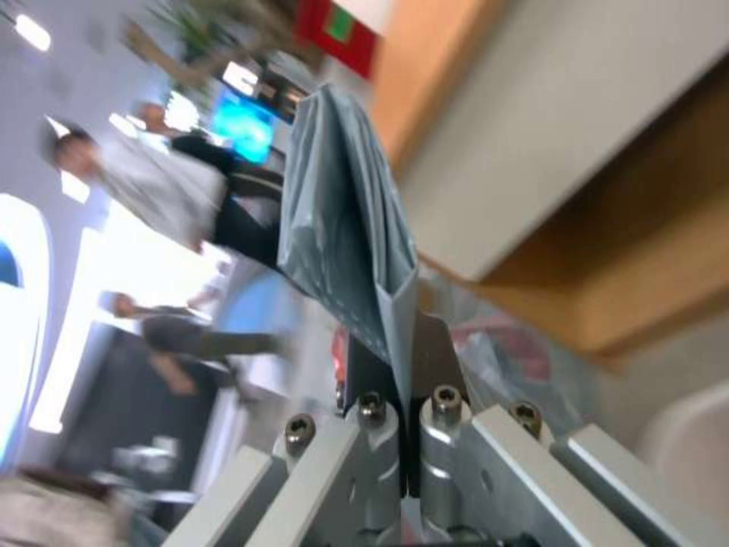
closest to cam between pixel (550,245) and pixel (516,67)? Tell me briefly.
Pixel (516,67), I think.

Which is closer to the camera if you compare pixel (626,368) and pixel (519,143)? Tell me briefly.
Should be pixel (519,143).

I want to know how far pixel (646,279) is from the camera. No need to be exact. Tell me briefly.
The camera is 47 cm from pixel (646,279).

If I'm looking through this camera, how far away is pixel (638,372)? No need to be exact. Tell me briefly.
51 cm, roughly.

